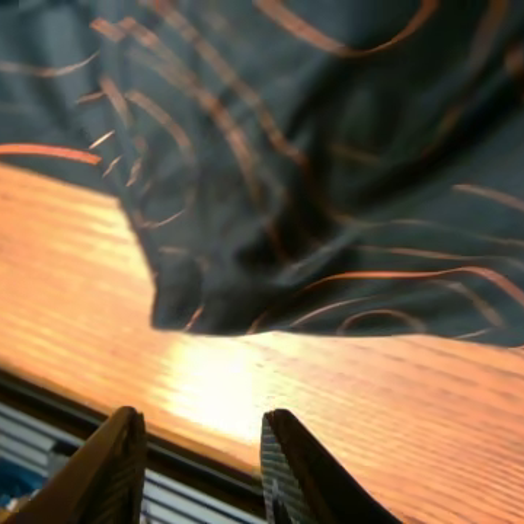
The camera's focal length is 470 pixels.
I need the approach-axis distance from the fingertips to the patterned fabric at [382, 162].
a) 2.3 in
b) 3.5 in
a
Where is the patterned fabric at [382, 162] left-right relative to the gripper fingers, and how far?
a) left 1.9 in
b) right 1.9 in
b
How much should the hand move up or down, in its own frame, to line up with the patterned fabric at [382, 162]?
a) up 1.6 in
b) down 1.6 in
a
